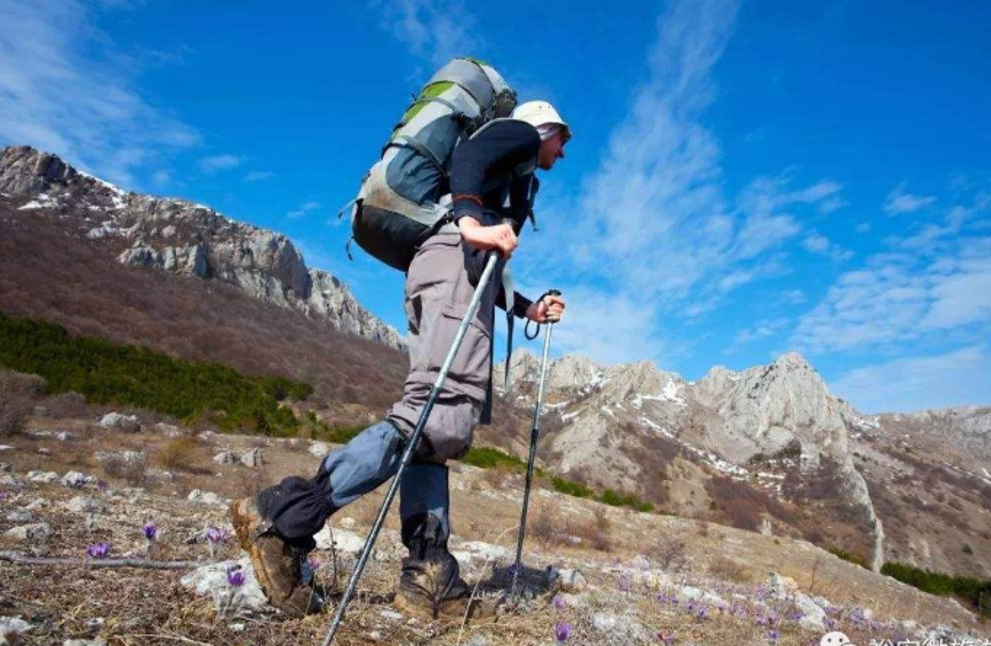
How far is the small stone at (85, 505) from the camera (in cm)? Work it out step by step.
Edges: (64, 505), (102, 505)
Actual size ≈ 31.0 cm
Size in the image = 102 - 64 = 38 px
Focal length ≈ 560 px
Depth = focal length × actual size / size in the image = 560 × 31.0 / 38 = 456.8 cm
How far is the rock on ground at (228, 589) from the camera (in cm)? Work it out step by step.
Edges: (180, 585), (258, 585)
Actual size ≈ 31.0 cm
Size in the image = 258 - 180 = 78 px
Depth = focal length × actual size / size in the image = 560 × 31.0 / 78 = 222.6 cm
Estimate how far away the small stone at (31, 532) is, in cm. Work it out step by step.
Edges: (4, 534), (52, 530)
Actual size ≈ 26.1 cm
Size in the image = √((52 - 4)² + (534 - 530)²) = 48 px
Depth = focal length × actual size / size in the image = 560 × 26.1 / 48 = 304.5 cm
